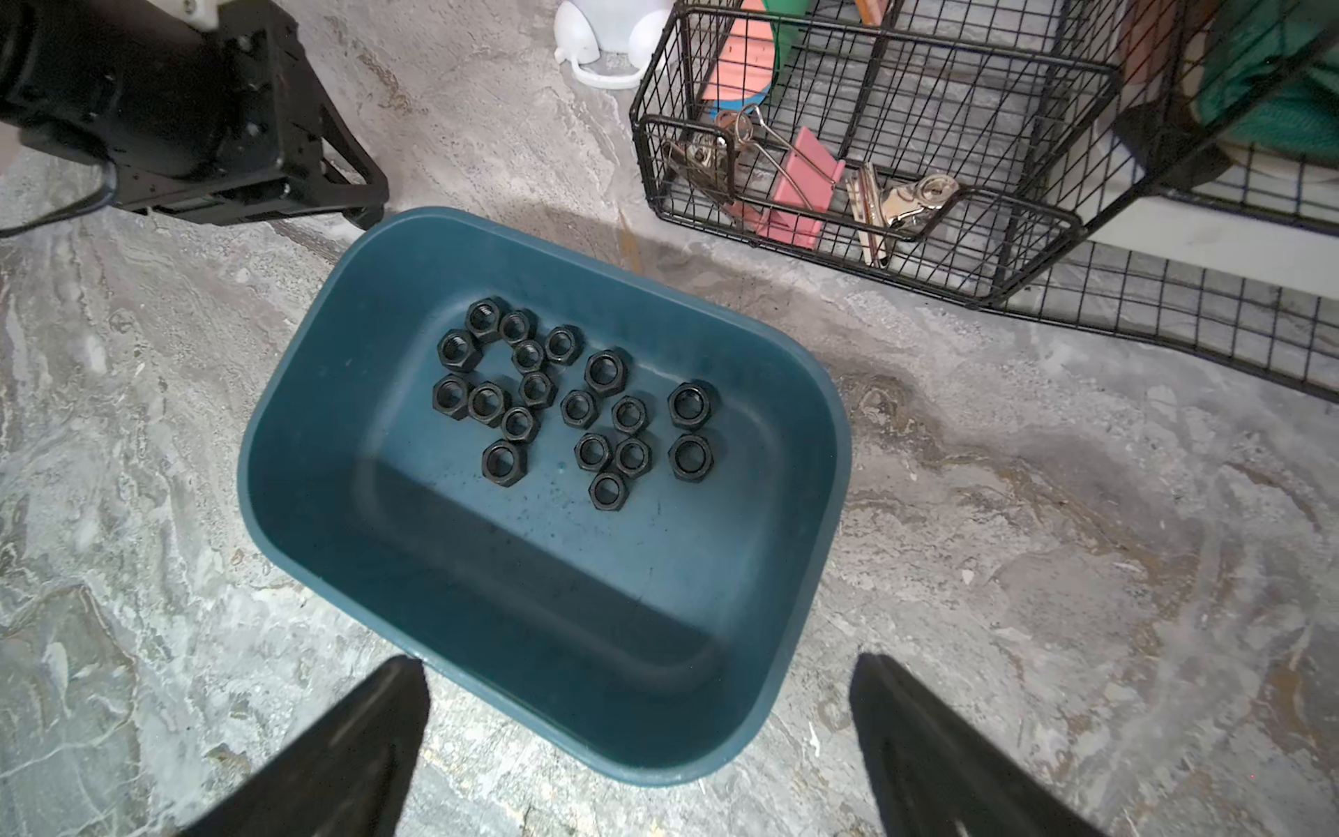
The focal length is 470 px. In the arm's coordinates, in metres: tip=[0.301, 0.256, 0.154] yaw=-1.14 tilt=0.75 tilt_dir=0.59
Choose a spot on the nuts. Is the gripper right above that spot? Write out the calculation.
Nuts: pixel (535, 391)
Spot straight below the gripper: (689, 608)
Error right in the image ≈ -0.083 m
Error up in the image ≈ 0.103 m
Image right, in the arm's axes = (cos(yaw), sin(yaw)) = (cos(-1.14), sin(-1.14)) = (0.418, -0.909)
Image up, in the arm's axes = (-sin(yaw), cos(yaw)) = (0.909, 0.418)
Move = error right × image right + error up × image up = -0.083 × (0.418, -0.909) + 0.103 × (0.909, 0.418) = (0.059, 0.119) m
New position = tip + move = (0.301, 0.256) + (0.059, 0.119) = (0.360, 0.375) m
Length of the move = √(0.059² + 0.119²) = 0.133 m
Lined up (within 0.02 m)? 0.133 ≥ 0.02, so no
